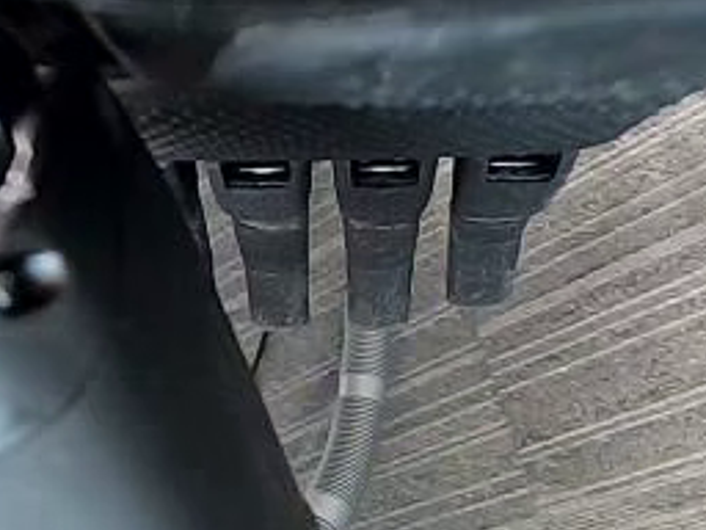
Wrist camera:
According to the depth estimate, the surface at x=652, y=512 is 660 mm from the camera.
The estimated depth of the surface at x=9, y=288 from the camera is 52 mm.
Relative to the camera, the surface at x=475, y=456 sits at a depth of 758 mm.
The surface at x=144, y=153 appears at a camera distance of 68 mm.
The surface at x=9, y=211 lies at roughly 52 mm from the camera.
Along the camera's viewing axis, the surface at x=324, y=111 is 86 mm out.
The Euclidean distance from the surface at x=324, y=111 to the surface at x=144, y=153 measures 23 mm.
